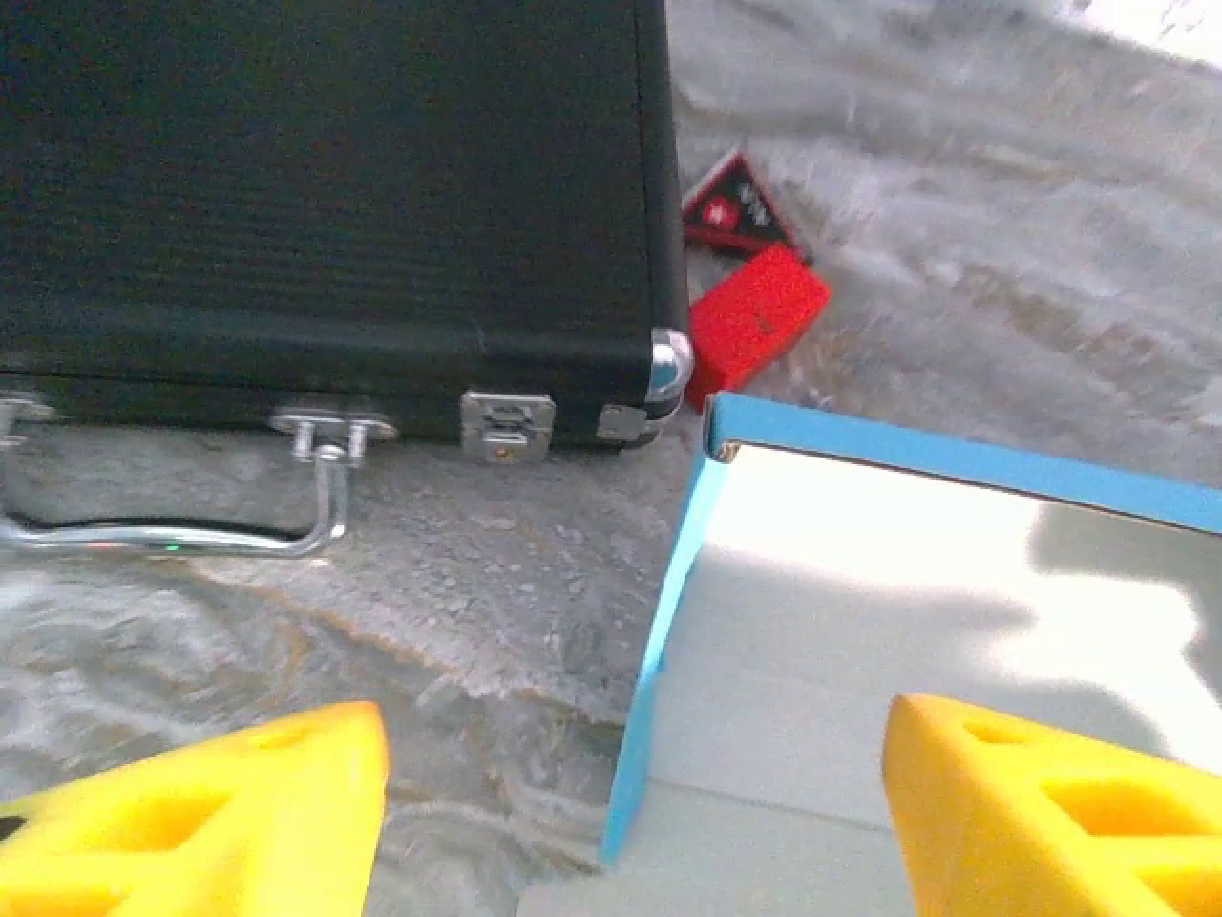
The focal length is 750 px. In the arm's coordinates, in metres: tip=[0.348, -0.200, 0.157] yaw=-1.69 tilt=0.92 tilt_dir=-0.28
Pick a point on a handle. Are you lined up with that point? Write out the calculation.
Handle: at (321, 507)
Spot straight below the gripper: (529, 789)
Offset right in the image ≈ -0.067 m
Offset up in the image ≈ 0.076 m
Image right, in the arm's axes = (cos(yaw), sin(yaw)) = (cos(-1.69), sin(-1.69)) = (-0.119, -0.993)
Image up, in the arm's axes = (-sin(yaw), cos(yaw)) = (0.993, -0.119)
Move = offset right * image right + offset up * image up = -0.067 * (-0.119, -0.993) + 0.076 * (0.993, -0.119) = (0.083, 0.057) m
New position = tip + move = (0.348, -0.200) + (0.083, 0.057) = (0.431, -0.143) m
Distance to move = sqrt(0.083^2 + 0.057^2) = 0.101 m
Lined up (within 0.02 m)? 0.101 >= 0.02, so no
